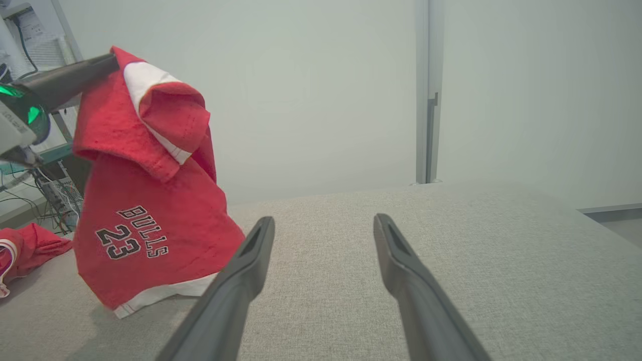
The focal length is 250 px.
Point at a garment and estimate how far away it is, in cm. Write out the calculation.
Position in the image: (145, 221)
Endpoints: (110, 74), (173, 294)
Size in the image = sqrt((173 - 110)^2 + (294 - 74)^2) = 229 px
Physical size: about 22.7 cm
Depth = focal length * physical size / size in the image = 250 * 22.7 / 229 = 24.8 cm
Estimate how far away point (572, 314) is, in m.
0.206
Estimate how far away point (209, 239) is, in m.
0.271
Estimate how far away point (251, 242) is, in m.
0.092
